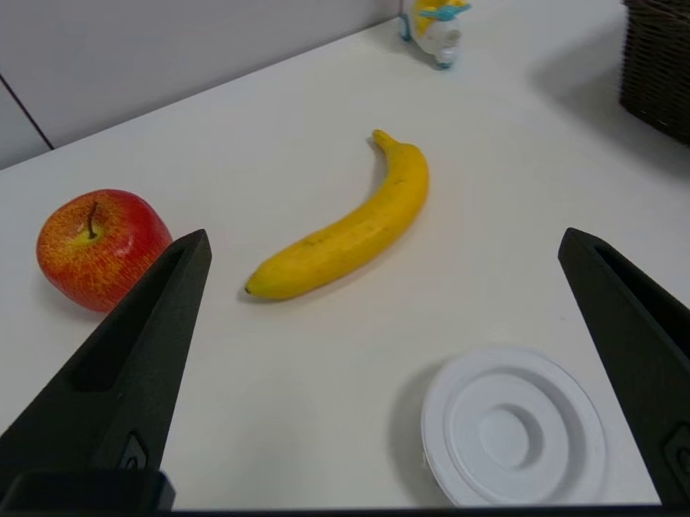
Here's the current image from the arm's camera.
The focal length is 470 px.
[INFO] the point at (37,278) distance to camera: 36cm
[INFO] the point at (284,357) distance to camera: 32cm
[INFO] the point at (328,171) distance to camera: 41cm
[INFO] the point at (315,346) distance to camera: 32cm
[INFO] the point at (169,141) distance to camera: 44cm
